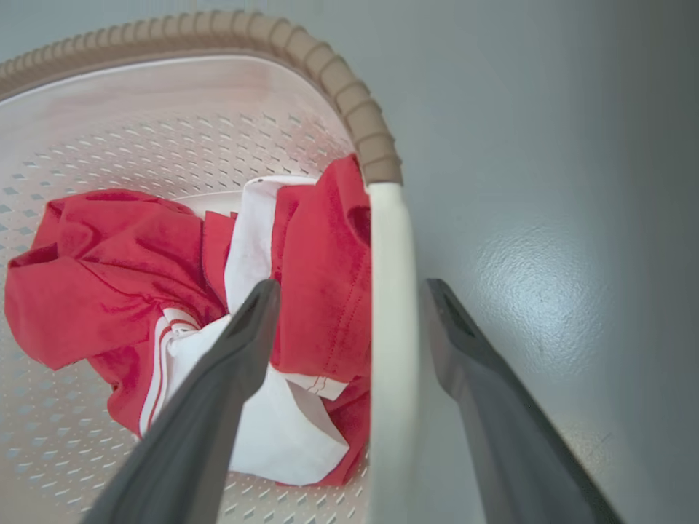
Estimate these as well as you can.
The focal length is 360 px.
The camera sees the garment near (x=111, y=269) at a depth of 185 millimeters.
Between the point at (x=231, y=165) and the garment near (x=111, y=269), the distance is 88 millimeters.
From the lens, the point at (x=231, y=165) is about 211 millimeters away.
The range from the camera to the point at (x=91, y=380) is 234 millimeters.
The distance separating the point at (x=405, y=25) and the point at (x=483, y=395) is roughly 250 millimeters.
